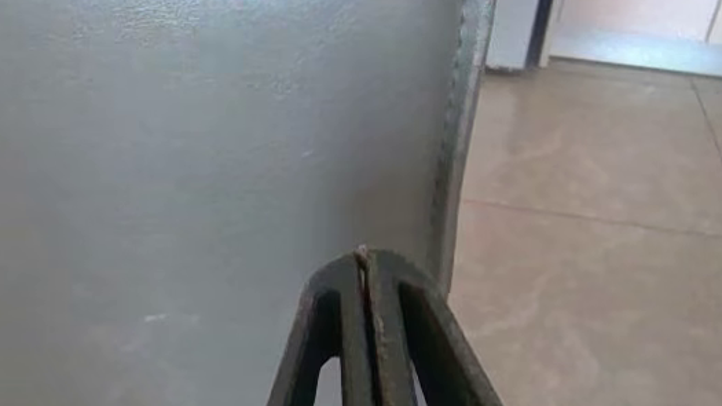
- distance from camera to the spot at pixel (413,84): 183 millimeters
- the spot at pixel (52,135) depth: 189 millimeters
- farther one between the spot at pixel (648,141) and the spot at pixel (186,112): the spot at pixel (648,141)
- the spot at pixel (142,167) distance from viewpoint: 192 millimeters
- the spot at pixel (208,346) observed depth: 215 millimeters
